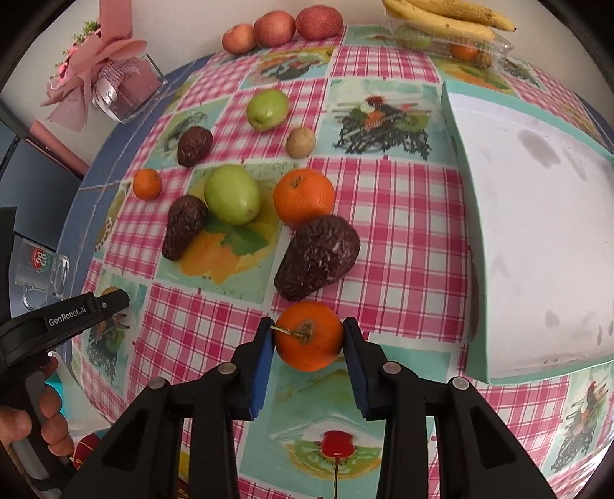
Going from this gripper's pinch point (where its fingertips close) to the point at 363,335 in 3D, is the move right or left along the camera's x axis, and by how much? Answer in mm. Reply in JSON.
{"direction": "right", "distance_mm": 33}

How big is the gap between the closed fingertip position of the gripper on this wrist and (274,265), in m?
0.050

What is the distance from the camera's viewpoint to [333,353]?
0.344 feet

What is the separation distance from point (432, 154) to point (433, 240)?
7.4 centimetres

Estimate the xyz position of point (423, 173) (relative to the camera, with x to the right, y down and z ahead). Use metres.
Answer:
(0.086, -0.066, 0.148)

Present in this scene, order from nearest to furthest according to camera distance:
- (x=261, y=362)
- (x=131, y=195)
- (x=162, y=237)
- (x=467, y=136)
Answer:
1. (x=261, y=362)
2. (x=467, y=136)
3. (x=162, y=237)
4. (x=131, y=195)

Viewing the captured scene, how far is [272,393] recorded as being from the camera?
12.9cm

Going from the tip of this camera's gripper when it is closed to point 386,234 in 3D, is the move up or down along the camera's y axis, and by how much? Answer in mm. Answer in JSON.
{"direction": "up", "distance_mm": 55}

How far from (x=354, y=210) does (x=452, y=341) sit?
0.106 meters

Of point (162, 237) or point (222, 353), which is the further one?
point (162, 237)

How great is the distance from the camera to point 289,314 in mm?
109

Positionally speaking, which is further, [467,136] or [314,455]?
[467,136]

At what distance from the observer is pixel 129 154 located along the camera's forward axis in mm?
279

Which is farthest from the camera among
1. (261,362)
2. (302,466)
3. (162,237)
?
(162,237)

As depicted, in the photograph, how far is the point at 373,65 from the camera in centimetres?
19.1

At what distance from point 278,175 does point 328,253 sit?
95 mm

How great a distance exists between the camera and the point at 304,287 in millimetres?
129

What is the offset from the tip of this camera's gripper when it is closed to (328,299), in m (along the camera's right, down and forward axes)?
(0.012, -0.015, 0.012)

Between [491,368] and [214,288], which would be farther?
[214,288]

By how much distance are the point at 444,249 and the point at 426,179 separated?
5.4 cm

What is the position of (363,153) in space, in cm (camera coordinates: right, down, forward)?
(4.5, -8.5, 16.4)

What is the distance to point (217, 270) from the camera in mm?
166

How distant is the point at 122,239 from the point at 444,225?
31.7 centimetres

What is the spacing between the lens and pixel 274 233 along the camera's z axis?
0.163 meters

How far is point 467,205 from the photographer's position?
0.125m

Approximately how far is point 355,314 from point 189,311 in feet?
0.396

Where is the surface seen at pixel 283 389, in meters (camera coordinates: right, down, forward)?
(-0.014, 0.077, 0.129)
